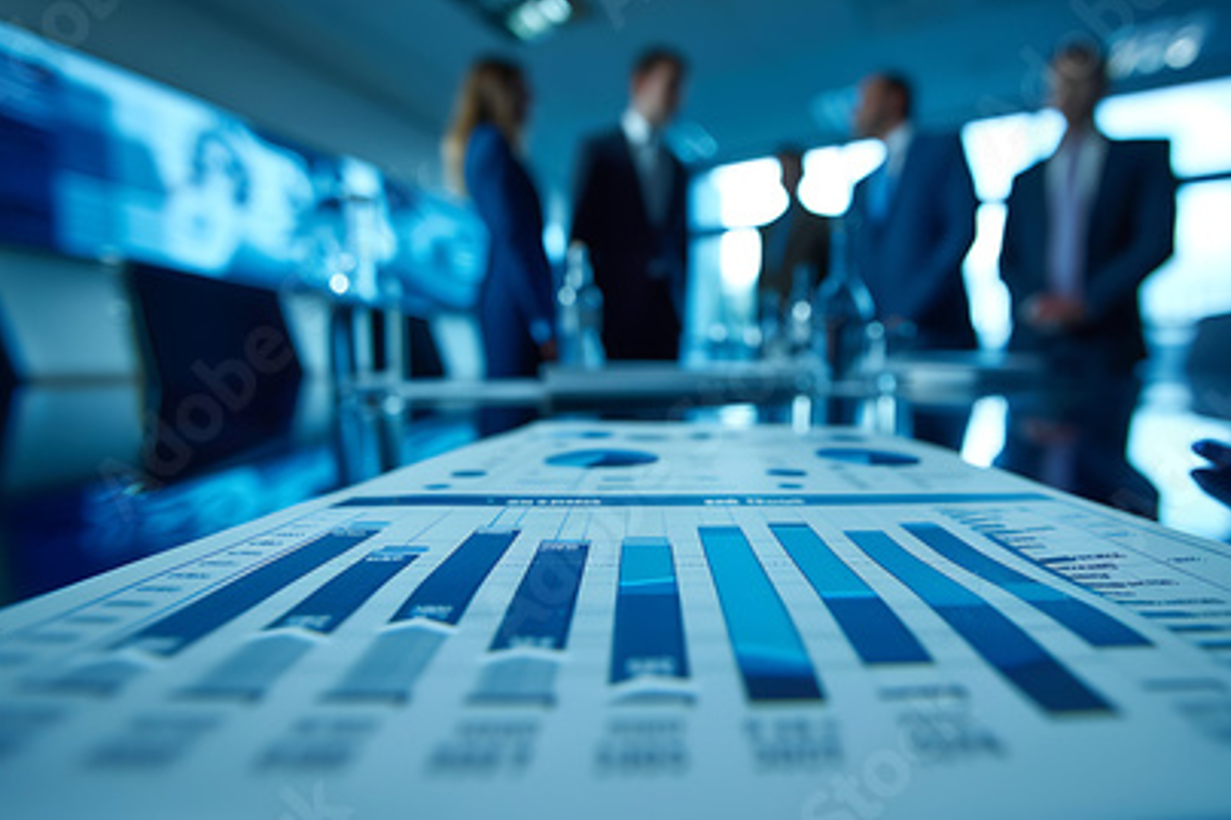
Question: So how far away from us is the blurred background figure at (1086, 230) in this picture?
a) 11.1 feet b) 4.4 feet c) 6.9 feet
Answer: c

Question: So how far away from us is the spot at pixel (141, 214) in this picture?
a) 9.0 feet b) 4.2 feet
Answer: a

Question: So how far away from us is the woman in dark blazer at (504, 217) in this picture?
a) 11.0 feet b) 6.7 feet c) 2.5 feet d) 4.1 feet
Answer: b

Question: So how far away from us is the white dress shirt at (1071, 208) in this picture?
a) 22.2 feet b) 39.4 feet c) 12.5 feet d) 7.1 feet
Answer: d

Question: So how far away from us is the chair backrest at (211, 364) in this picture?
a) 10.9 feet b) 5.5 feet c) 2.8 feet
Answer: b

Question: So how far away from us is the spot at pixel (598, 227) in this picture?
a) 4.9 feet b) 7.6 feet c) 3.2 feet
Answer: b

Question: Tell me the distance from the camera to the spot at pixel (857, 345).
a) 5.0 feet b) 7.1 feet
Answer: a

